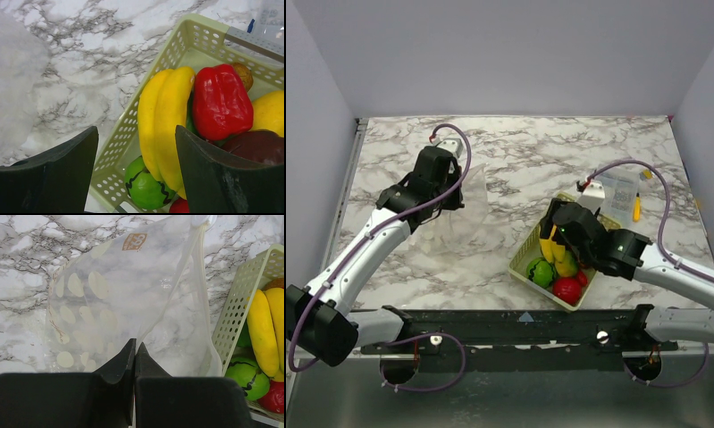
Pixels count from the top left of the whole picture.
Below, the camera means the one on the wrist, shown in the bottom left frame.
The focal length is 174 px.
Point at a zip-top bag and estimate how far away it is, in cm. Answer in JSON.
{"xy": [124, 299], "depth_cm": 33.0}
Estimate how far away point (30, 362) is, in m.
0.310
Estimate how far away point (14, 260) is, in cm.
29.8
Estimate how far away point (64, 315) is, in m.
0.314
